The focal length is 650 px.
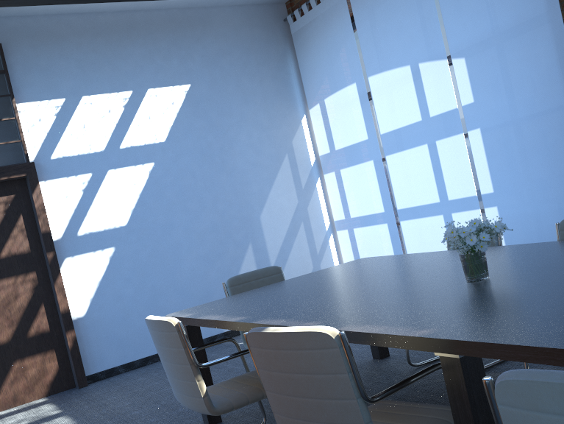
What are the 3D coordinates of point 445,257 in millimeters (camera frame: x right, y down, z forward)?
(1063, 296, 4262)

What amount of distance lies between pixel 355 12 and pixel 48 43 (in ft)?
11.2

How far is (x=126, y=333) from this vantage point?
7.15 m

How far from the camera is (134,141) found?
24.5 feet

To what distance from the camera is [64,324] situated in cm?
676

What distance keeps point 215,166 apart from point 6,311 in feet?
9.44

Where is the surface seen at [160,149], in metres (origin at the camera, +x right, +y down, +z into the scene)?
(-1.42, -0.73, 7.60)

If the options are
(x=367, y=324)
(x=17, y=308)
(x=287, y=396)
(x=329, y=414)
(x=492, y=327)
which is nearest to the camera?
(x=492, y=327)

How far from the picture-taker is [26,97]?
273 inches

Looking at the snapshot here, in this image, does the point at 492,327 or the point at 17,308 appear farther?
the point at 17,308

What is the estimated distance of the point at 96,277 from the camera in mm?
7067

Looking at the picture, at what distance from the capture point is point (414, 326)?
2.42 m

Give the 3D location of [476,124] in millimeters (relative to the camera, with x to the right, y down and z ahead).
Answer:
(1840, -828, 6241)

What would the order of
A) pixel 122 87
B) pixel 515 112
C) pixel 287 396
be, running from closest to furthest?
pixel 287 396 → pixel 515 112 → pixel 122 87

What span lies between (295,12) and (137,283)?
394 cm

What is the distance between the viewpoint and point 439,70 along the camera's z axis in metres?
6.52

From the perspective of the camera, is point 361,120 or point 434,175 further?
point 361,120

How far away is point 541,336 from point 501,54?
447cm

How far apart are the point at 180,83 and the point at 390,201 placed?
2843mm

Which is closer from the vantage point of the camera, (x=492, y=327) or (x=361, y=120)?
(x=492, y=327)

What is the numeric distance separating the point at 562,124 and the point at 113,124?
182 inches

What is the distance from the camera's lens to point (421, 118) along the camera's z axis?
685 cm

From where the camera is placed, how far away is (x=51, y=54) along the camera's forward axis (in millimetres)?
7110
